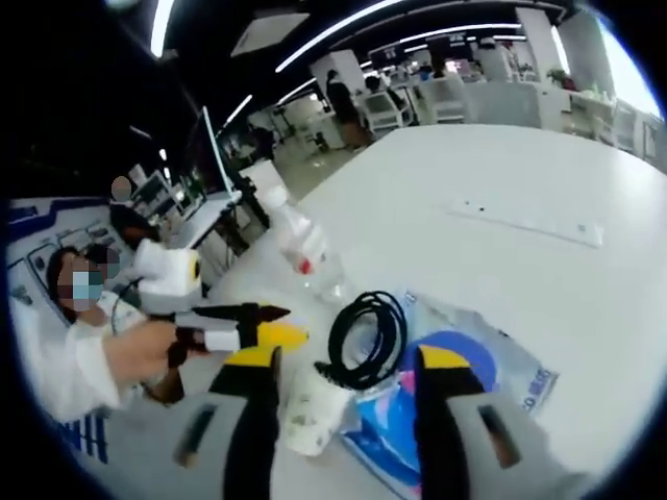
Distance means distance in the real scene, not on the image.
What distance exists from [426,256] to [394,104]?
2.639 metres

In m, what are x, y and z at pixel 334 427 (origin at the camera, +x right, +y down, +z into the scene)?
(-0.008, 0.159, 0.152)

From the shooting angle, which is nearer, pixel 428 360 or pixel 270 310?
pixel 428 360

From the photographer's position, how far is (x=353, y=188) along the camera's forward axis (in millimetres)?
577

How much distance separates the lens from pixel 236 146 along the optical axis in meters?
4.634

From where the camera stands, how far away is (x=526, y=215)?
0.864ft

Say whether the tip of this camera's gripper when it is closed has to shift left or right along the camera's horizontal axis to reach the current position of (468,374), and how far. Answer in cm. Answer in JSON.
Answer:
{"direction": "right", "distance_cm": 3.9}

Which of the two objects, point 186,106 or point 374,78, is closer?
point 186,106

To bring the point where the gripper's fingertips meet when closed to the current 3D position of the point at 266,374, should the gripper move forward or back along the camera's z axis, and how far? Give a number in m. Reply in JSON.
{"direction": "back", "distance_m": 0.046}

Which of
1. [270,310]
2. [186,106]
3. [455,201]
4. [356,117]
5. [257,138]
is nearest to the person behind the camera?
[270,310]

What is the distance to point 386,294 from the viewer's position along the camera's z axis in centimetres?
24.7

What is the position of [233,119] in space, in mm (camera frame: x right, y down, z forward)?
(-2768, -3419, 4298)

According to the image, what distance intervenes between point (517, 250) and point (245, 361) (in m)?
0.332

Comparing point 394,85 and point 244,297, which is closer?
point 244,297

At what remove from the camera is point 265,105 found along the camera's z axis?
4481 millimetres

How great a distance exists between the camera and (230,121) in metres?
4.274

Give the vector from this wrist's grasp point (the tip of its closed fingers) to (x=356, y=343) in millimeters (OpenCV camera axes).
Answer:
(6, 54, 122)

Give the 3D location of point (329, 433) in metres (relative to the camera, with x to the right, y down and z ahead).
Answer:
(-0.012, 0.165, 0.148)

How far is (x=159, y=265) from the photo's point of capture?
6.13 inches

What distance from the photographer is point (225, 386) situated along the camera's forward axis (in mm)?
66

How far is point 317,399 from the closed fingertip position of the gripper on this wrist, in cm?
8.4

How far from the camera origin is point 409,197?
43.6 centimetres

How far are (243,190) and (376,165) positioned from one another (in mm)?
420

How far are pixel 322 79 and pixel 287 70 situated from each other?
102.4 centimetres

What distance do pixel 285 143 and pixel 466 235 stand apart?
18.145 ft

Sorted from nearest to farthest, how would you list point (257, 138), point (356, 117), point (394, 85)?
point (394, 85) < point (356, 117) < point (257, 138)

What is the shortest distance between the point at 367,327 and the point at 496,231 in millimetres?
242
